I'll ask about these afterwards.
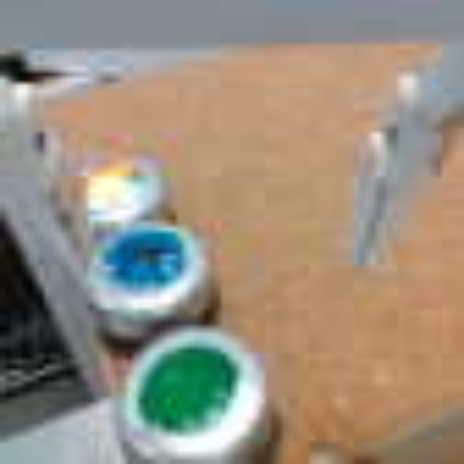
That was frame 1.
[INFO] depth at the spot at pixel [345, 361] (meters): 0.290
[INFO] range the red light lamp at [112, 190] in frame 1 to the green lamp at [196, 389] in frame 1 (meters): 0.146
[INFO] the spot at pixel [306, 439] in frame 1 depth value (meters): 0.262
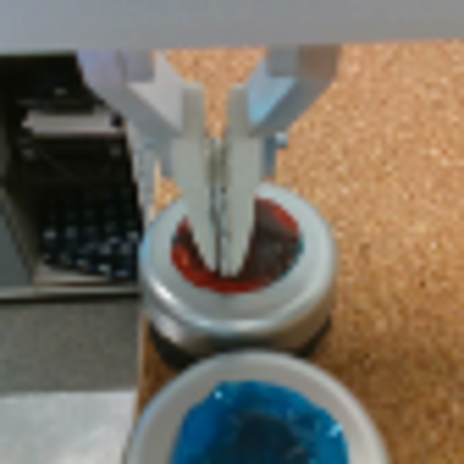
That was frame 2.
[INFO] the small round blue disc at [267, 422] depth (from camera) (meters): 0.142
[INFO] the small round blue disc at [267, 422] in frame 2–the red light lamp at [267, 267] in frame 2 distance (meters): 0.052
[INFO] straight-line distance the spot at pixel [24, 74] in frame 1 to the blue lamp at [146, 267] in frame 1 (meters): 1.100
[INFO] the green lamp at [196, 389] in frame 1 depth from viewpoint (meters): 0.247
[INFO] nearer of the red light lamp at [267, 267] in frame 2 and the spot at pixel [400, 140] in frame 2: red light lamp at [267, 267] in frame 2
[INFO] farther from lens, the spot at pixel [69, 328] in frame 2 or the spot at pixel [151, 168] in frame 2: spot at pixel [69, 328] in frame 2
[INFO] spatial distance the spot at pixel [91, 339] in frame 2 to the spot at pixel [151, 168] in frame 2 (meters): 0.804
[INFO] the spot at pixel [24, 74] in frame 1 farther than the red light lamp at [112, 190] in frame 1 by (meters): 0.907
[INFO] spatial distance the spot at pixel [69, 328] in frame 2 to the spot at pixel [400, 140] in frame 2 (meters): 1.626
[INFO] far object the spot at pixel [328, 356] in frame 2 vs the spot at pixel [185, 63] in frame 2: spot at pixel [185, 63] in frame 2
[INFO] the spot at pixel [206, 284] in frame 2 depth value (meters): 0.177
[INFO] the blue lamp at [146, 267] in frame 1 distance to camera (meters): 0.295
